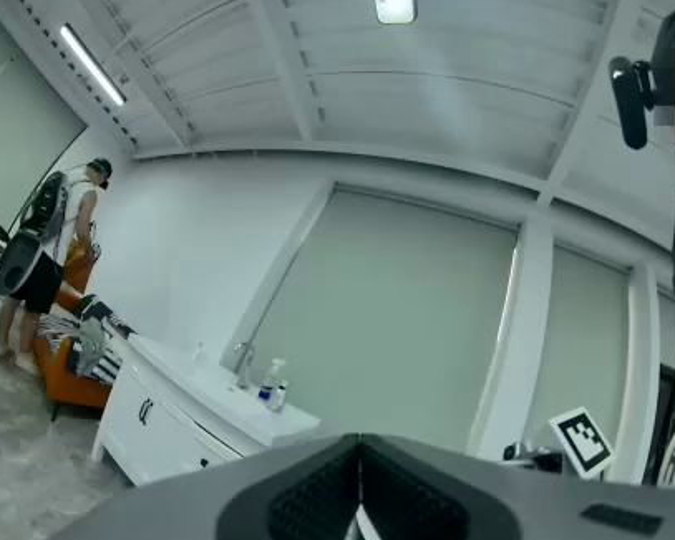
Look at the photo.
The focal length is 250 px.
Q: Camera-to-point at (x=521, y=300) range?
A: Roughly 1.24 metres
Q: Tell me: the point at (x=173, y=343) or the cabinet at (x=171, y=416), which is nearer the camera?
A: The cabinet at (x=171, y=416)
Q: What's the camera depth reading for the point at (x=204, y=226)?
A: Roughly 2.24 metres
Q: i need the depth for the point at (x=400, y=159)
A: Roughly 2.05 metres
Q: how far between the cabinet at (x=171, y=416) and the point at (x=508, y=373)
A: Roughly 1.67 metres
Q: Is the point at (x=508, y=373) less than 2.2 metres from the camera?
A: Yes
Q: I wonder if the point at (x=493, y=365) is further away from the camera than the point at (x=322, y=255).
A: No
